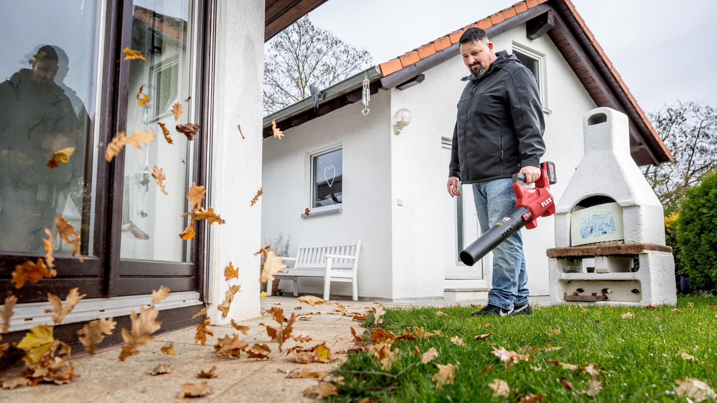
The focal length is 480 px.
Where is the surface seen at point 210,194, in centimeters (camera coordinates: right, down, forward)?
(-86, -4, 277)

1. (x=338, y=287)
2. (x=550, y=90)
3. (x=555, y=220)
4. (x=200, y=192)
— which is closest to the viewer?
(x=200, y=192)

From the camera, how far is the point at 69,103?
82.7 inches

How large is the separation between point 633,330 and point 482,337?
92 centimetres

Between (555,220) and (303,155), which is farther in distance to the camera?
(303,155)

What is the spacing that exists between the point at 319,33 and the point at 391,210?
336 inches

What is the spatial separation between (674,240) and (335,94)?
19.5ft

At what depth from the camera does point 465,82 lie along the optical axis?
23.1 ft

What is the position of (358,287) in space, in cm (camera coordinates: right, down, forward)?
(0, 113, 630)

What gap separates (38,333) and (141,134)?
0.65 meters

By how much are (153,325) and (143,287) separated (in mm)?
756

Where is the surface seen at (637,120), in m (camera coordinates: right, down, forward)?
(5.40, -1.58, 9.29)

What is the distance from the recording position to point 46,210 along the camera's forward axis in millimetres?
2158

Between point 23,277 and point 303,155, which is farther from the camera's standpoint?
point 303,155

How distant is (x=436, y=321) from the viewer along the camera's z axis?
274 centimetres

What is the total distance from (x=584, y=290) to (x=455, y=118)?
121 inches

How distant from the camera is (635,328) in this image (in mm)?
2605

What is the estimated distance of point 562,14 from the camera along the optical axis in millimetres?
8430

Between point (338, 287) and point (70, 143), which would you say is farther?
point (338, 287)

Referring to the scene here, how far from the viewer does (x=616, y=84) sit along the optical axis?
904 centimetres

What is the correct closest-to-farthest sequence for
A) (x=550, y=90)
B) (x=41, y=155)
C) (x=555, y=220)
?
(x=41, y=155) → (x=555, y=220) → (x=550, y=90)

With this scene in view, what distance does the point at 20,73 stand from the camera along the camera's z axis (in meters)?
2.36

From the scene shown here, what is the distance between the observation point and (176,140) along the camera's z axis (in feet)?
8.64
